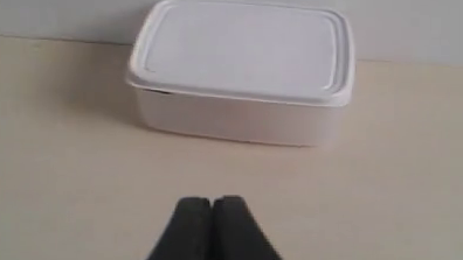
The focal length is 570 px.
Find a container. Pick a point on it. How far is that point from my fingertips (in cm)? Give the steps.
Where the fingertips would meet: pixel (212, 240), depth: about 12.0 cm
Container: pixel (242, 67), depth: about 49.4 cm
Ahead = object depth - fingertip depth = 49.4 - 12.0 = 37.4 cm
Right of the fingertips: about 3.0 cm
Down from the fingertips: about -4.4 cm
Distance = sqrt(ahead^2 + right^2 + down^2) = sqrt(37.4^2 + 3.0^2 + (-4.4)^2) = 37.8 cm
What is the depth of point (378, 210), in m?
0.451
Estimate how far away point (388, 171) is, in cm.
48.1
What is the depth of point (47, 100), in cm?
57.6
